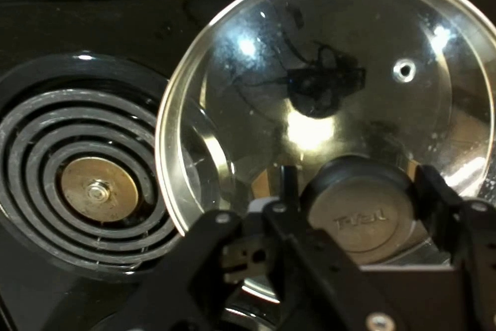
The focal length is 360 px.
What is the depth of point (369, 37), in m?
0.206
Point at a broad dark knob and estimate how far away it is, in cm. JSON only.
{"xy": [362, 222], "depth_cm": 15.7}
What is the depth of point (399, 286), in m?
0.090
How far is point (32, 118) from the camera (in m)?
0.242
